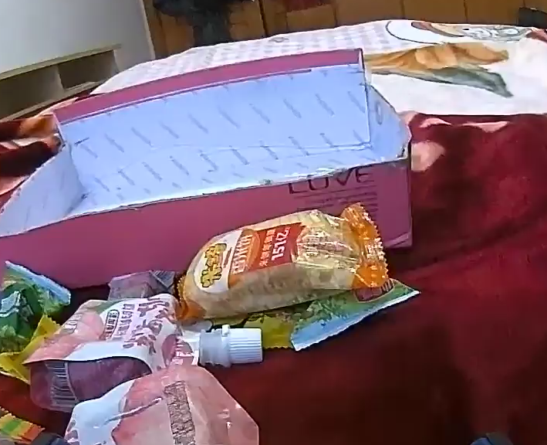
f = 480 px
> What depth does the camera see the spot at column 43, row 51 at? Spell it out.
Two hundred nineteen centimetres
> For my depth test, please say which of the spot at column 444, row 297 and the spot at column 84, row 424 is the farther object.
The spot at column 444, row 297
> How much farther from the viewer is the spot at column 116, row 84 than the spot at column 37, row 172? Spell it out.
Seventy-five centimetres
